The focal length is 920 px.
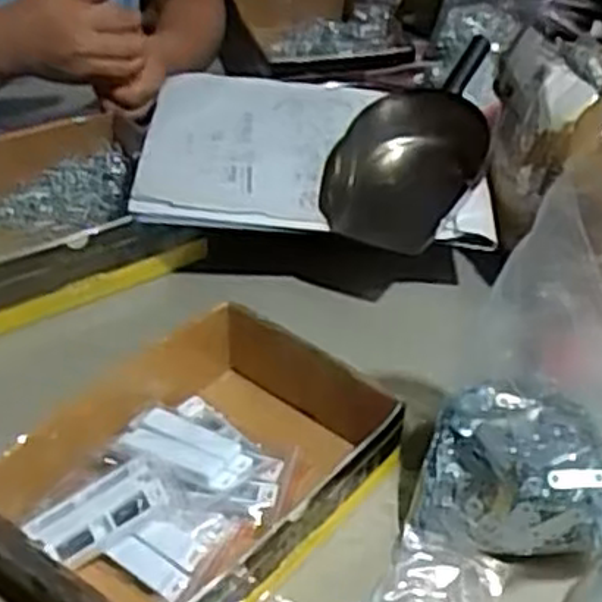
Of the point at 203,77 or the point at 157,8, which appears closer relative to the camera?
the point at 203,77

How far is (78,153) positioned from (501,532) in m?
0.551

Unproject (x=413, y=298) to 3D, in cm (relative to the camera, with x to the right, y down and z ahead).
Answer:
(10.2, -0.2, 83.3)

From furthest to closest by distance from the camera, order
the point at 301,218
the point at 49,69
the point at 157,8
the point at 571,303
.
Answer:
the point at 157,8 > the point at 49,69 > the point at 301,218 > the point at 571,303

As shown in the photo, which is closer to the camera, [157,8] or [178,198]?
[178,198]

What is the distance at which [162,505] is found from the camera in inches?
24.29

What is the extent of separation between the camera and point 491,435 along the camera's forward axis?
632 mm

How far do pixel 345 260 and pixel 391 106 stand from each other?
0.146 meters

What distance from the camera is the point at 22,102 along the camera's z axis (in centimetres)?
107.2

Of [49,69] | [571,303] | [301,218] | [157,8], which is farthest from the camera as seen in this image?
[157,8]

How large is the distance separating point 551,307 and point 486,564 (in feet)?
0.605

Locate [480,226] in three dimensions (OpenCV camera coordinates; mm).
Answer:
(156, -64, 793)

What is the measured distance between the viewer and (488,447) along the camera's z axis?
62.4 centimetres

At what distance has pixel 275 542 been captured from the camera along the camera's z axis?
1.863ft

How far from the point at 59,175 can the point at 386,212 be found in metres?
0.312

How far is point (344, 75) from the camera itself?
3.314 feet

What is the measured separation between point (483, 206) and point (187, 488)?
36.3 cm

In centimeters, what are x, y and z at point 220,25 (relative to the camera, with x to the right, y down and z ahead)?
(-8.9, -31.3, 111.1)

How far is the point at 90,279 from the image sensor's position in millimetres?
801

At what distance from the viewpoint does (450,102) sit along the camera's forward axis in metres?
0.831

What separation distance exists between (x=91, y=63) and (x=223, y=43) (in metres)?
0.252

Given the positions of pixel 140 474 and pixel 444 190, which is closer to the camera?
pixel 140 474

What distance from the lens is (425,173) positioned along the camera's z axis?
856 mm
